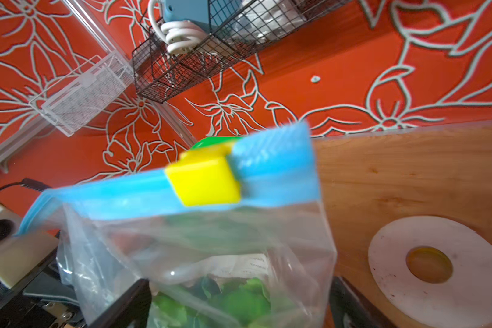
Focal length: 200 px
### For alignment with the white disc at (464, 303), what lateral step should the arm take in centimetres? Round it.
23 to the right

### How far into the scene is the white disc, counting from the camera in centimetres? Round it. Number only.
21

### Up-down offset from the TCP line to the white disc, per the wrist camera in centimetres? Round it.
12 down

